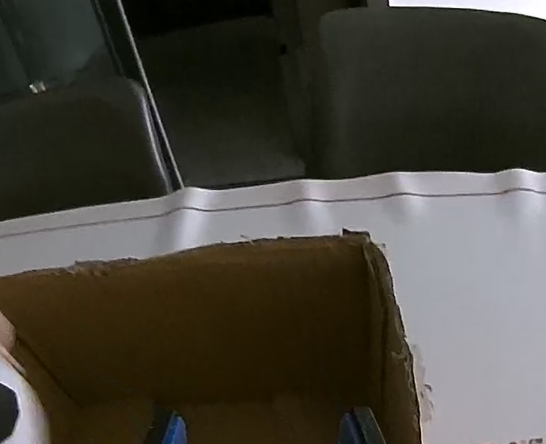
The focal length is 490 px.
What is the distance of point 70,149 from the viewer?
57.9 cm

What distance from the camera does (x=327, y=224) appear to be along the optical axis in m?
0.466

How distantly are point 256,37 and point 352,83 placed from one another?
238.3 cm

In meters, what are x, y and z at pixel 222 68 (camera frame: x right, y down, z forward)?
(-0.265, -0.840, 2.556)

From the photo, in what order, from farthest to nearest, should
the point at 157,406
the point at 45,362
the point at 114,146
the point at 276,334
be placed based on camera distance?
the point at 114,146 → the point at 157,406 → the point at 45,362 → the point at 276,334

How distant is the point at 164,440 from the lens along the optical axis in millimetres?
97

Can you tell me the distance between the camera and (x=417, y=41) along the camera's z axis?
607 millimetres

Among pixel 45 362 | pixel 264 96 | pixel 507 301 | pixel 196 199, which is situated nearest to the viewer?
pixel 45 362

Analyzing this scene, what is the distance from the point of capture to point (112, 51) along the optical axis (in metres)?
1.378

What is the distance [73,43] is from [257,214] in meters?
1.206

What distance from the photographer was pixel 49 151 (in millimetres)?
585

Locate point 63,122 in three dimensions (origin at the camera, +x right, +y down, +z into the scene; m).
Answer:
(-0.262, -0.133, 0.571)

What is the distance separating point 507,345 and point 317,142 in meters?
0.429

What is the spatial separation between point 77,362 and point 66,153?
0.359m

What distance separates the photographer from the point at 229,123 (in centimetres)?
208.9

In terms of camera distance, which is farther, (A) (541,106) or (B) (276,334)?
(A) (541,106)

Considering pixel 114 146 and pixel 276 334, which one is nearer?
pixel 276 334

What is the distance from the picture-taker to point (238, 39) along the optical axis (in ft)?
9.348

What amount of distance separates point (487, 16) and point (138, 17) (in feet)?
9.442

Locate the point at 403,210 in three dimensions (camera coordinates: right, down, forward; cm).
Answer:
(12.6, -1.3, 46.5)

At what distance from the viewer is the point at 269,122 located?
2.036 meters

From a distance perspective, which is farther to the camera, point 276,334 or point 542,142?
point 542,142

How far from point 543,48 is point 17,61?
1501 millimetres
